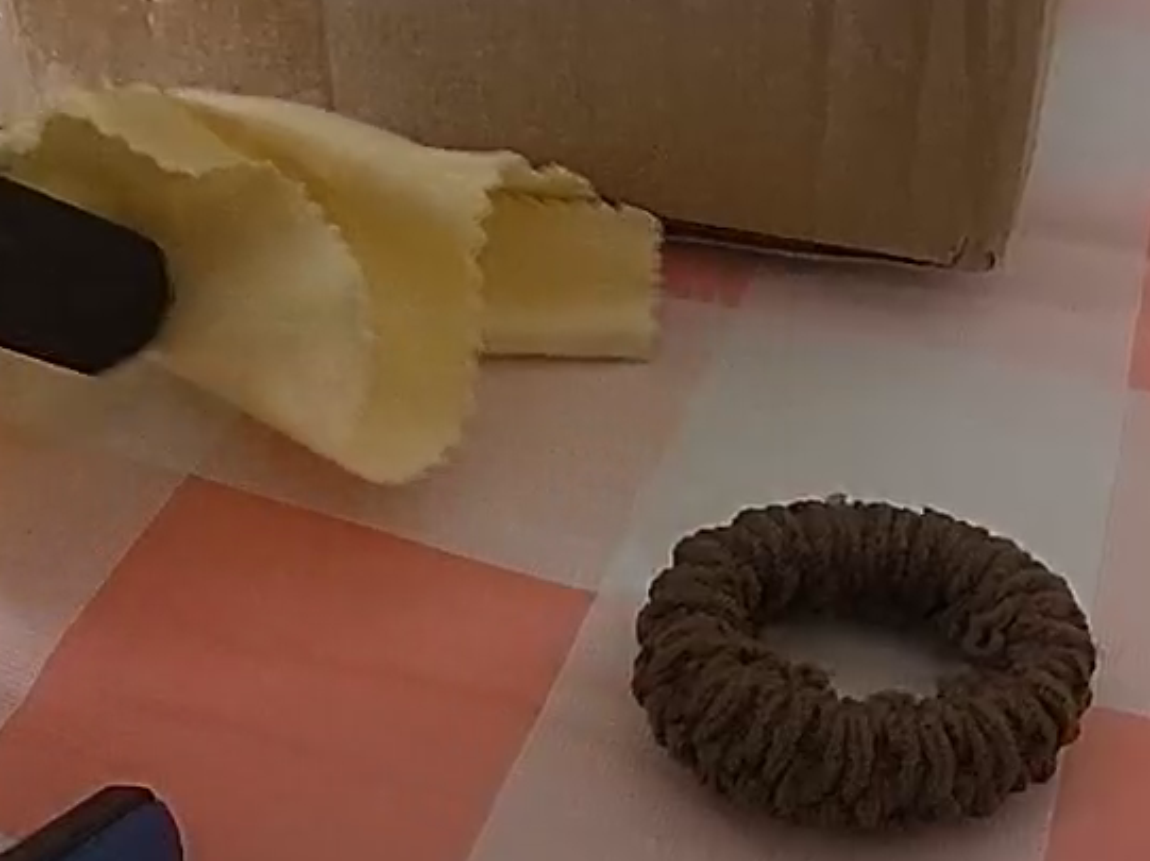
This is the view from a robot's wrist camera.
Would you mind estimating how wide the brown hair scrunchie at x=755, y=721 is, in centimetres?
4.6cm
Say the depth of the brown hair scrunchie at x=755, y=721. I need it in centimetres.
15.2cm
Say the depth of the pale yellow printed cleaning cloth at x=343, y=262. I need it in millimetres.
173mm
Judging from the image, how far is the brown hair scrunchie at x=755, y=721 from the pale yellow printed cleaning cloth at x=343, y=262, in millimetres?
69mm
